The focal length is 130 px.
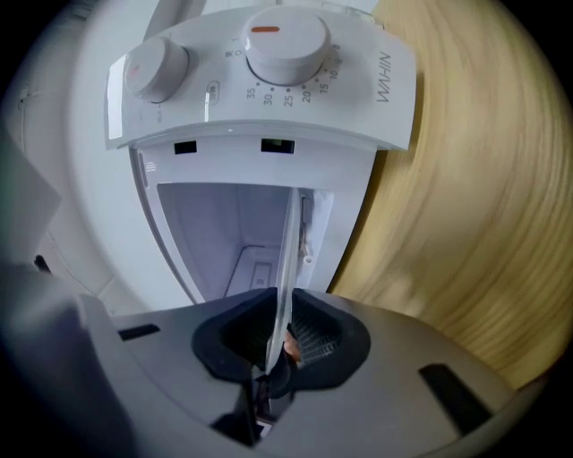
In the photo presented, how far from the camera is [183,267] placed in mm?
167

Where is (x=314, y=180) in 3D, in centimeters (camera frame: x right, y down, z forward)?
(2.4, -3.7, 10.5)

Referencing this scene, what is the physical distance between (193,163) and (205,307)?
110mm

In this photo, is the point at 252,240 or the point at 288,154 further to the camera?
the point at 252,240

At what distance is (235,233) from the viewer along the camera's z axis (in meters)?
0.401

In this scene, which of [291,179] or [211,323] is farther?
[291,179]

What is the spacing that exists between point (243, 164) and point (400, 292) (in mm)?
157

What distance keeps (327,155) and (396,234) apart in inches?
3.29

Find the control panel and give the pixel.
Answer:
(269, 72)

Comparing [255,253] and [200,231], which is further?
[255,253]

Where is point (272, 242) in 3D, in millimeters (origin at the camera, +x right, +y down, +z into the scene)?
(-45, 61, 480)

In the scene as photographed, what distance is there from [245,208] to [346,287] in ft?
1.150

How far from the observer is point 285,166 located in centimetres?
10.0

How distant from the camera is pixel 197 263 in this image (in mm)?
197

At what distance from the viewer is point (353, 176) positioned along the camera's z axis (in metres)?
0.102

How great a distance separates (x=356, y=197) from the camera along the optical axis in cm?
11.2

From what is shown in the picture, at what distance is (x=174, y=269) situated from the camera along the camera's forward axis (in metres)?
0.171

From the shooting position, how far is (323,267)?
158mm
